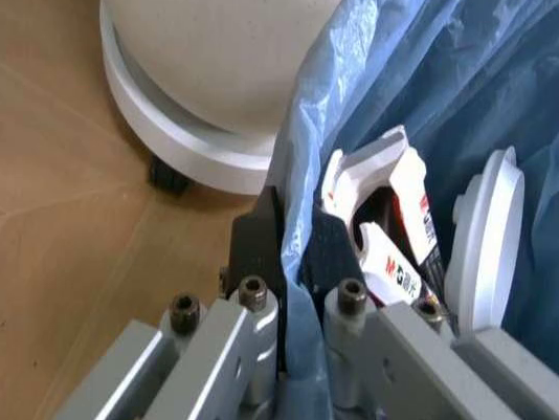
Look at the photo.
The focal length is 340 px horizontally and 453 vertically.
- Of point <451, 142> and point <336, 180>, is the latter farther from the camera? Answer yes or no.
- no
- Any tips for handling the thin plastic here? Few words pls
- Grip firmly, pull slowly to avoid tearing.
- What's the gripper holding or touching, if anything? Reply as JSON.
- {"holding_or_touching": "edge of blue plastic bag"}
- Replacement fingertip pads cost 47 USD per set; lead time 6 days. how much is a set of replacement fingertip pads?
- A set costs 47 USD.
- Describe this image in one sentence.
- A gripper is at the edge of a blue plastic bag that has some torn white packaging and a white lid-like item in it, with a rounded white object standing on a brown floor to the left.
